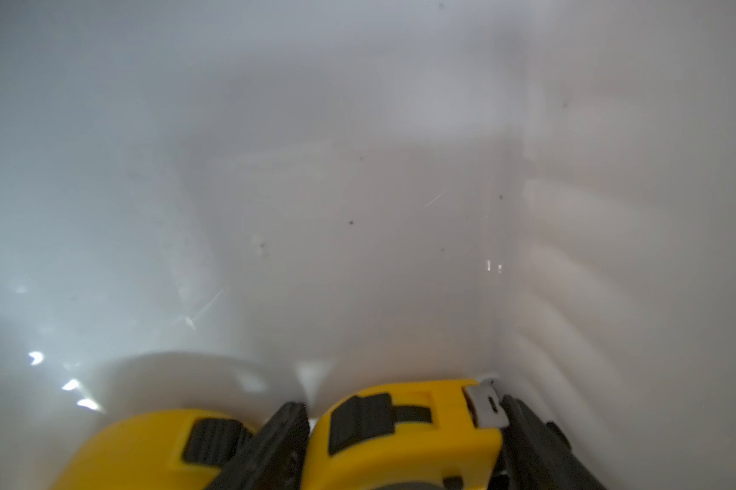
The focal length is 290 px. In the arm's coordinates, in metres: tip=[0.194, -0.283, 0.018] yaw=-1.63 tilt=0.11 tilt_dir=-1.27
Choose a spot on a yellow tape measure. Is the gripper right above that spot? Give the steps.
Yellow tape measure: pixel (407, 438)
Where the gripper would land: (404, 415)
Error right in the image ≈ -0.001 m
Error up in the image ≈ 0.016 m, after correcting for the viewing angle (in raw pixels, the point is below the landing spot)
Image right, in the arm's axes = (cos(yaw), sin(yaw)) = (cos(-1.63), sin(-1.63)) = (-0.059, -0.998)
Image up, in the arm's axes = (-sin(yaw), cos(yaw)) = (0.998, -0.059)
Move = error right × image right + error up × image up = -0.001 × (-0.059, -0.998) + 0.016 × (0.998, -0.059) = (0.016, 0.000) m
New position = tip + move = (0.194, -0.283) + (0.016, 0.000) = (0.210, -0.283) m
Distance to move = √(0.016² + 0.000²) = 0.016 m
Lined up (within 0.02 m)? 0.016 < 0.02, so yes
